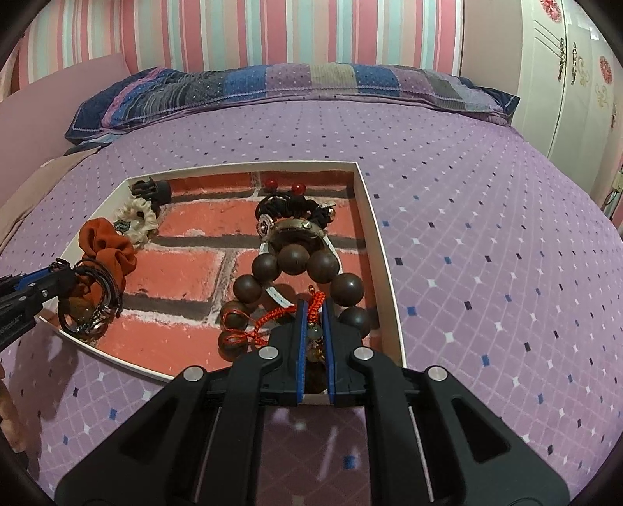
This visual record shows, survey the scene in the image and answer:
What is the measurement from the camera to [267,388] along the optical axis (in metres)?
0.06

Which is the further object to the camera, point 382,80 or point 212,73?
point 212,73

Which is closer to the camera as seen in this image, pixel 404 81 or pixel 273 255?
pixel 273 255

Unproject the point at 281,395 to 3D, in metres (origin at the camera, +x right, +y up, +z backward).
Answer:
(-0.009, -0.044, -0.061)

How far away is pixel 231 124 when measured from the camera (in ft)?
1.76

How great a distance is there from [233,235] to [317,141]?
0.26m

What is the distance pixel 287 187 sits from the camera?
280 millimetres

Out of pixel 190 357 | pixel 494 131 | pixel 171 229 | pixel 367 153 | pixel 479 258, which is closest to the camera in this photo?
pixel 190 357

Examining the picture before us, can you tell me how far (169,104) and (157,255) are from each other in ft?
2.85

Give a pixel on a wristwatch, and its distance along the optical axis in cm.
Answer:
(298,232), 16.8 cm

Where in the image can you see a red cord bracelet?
(273, 317)

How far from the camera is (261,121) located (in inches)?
20.92

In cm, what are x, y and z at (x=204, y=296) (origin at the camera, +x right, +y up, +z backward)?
(-8.4, -3.8, -17.4)

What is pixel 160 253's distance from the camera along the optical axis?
0.21 metres

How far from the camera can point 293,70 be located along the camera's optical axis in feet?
2.31

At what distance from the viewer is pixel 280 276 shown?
0.19 m

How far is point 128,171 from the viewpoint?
38.7cm

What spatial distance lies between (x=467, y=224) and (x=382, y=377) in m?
0.25

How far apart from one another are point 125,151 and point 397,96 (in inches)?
36.43
